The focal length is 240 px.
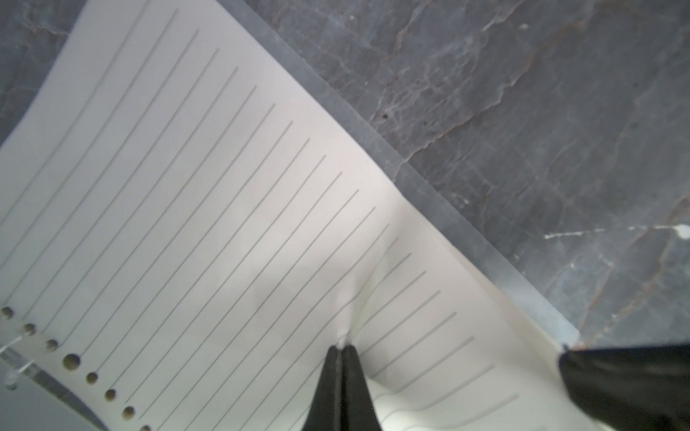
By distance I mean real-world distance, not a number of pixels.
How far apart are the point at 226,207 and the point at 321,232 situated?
0.125 feet

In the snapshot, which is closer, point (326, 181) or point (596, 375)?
point (596, 375)

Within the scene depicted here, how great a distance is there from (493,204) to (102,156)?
15.4 cm

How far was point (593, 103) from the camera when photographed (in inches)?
3.66

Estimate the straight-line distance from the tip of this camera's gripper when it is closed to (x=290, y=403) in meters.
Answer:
0.030

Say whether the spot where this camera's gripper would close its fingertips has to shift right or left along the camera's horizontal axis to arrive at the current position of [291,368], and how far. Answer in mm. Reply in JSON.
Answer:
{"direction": "left", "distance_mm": 21}

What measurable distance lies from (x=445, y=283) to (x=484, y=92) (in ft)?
0.231

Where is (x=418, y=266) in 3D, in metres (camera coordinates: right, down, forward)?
(0.029, 0.018, 0.093)

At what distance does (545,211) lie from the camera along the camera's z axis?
0.096 metres

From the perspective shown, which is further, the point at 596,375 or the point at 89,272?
the point at 89,272

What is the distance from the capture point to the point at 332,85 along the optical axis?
0.092 meters

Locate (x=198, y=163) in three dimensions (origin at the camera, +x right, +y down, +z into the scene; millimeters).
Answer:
(-56, -20, 93)

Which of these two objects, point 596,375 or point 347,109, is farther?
point 347,109

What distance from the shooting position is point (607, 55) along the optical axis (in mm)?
92

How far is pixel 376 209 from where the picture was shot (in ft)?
0.298

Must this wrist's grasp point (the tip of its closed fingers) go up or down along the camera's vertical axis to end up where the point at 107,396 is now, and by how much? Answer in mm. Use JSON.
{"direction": "down", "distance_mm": 20}

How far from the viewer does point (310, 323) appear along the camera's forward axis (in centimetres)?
9.5

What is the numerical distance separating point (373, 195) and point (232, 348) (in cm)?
8.1

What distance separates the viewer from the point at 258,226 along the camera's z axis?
9.3 cm

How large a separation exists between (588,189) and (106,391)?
21.1 centimetres

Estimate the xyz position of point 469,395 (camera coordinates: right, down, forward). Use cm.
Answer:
(5.0, 6.6, 9.6)

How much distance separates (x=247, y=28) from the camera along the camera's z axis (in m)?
0.090

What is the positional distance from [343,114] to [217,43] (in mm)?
53

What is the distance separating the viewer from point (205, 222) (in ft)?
0.310

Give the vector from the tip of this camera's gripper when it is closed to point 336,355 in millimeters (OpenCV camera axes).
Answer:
(-2, -4, -9)
